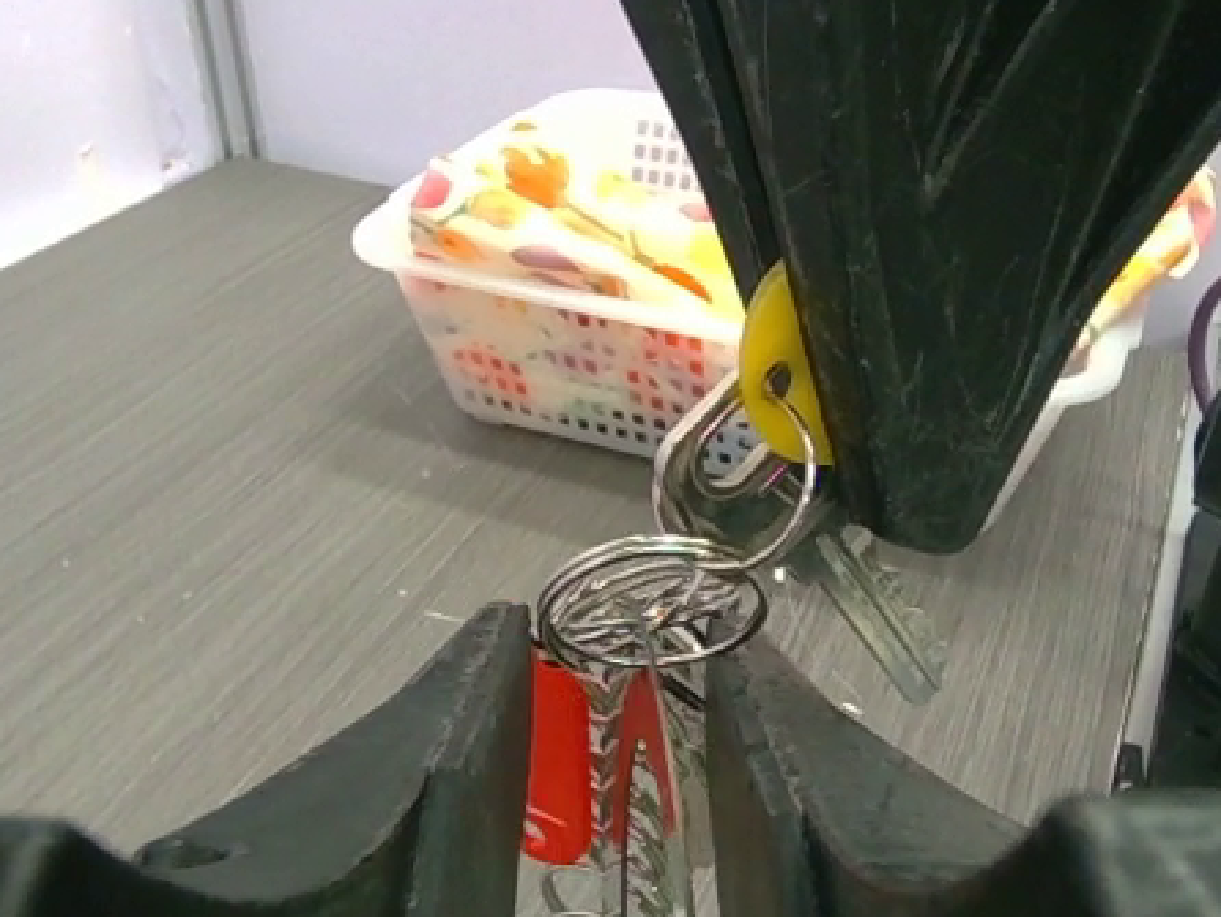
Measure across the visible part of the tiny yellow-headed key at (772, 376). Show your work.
Actual span ≈ 1.6 cm
Endpoints: (753, 298), (793, 460)
Span in the image = √((793 - 753)² + (460 - 298)²) = 167 px
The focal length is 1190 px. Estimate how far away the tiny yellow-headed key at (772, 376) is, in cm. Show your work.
Depth = focal length × actual span / span in the image = 1190 × 1.6 / 167 = 11.4 cm
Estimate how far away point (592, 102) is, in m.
0.71
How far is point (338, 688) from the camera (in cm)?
46.1
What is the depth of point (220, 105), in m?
0.92
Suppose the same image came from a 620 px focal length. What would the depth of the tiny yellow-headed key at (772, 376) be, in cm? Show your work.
Depth = focal length × actual span / span in the image = 620 × 1.6 / 167 = 5.9 cm
